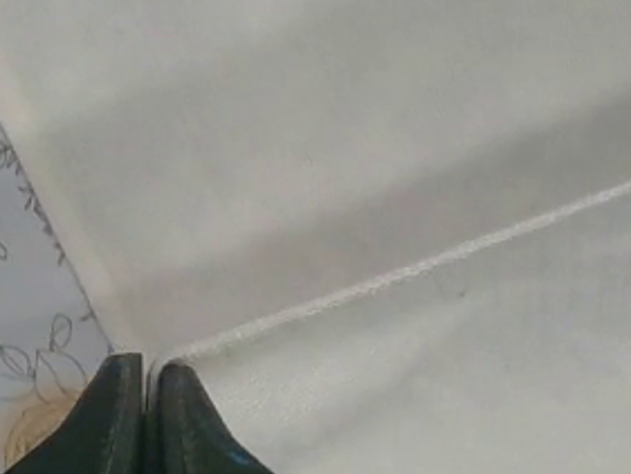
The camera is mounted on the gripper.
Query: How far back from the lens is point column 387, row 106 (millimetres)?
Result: 253 mm
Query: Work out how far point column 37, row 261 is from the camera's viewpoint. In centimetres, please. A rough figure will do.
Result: 24 cm
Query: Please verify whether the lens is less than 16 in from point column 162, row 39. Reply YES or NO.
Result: YES
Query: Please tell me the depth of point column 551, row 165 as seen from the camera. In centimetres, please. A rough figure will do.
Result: 26 cm
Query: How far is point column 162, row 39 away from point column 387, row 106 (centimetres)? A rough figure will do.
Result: 6 cm
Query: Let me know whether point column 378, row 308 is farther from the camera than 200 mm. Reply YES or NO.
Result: YES
